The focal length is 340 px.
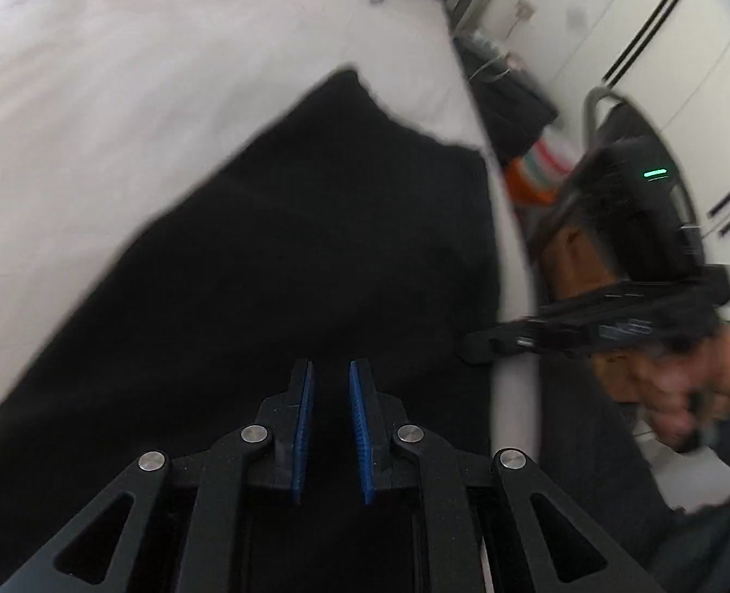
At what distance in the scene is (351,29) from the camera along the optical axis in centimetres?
42.1

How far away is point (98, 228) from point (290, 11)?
0.488m

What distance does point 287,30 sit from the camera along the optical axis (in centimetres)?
33.6

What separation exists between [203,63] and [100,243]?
218mm

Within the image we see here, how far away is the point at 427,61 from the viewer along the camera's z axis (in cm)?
46.8

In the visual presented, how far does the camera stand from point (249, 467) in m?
0.058

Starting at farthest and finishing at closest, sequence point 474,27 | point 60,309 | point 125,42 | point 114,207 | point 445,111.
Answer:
point 474,27 > point 445,111 > point 125,42 > point 114,207 > point 60,309

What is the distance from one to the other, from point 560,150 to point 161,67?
1114 mm

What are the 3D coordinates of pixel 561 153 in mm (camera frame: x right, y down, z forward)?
(655, -455, 893)

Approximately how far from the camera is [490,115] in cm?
102.9

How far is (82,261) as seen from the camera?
0.422 ft

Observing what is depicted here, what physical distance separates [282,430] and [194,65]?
32.3 cm

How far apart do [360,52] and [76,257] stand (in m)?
0.428

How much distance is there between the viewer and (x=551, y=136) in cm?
93.6

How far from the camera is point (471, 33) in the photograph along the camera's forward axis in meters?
0.922

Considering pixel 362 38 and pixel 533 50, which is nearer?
pixel 362 38

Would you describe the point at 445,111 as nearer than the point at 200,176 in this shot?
No

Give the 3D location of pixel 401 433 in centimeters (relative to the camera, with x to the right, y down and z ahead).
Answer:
(0.8, 2.9, 6.7)

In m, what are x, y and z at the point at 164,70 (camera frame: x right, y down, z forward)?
(-0.175, -0.203, 0.210)

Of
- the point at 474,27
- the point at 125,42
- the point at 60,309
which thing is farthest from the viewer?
the point at 474,27

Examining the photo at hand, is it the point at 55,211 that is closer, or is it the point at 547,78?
the point at 55,211

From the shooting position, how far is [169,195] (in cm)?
16.5

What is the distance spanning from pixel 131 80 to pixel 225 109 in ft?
0.333
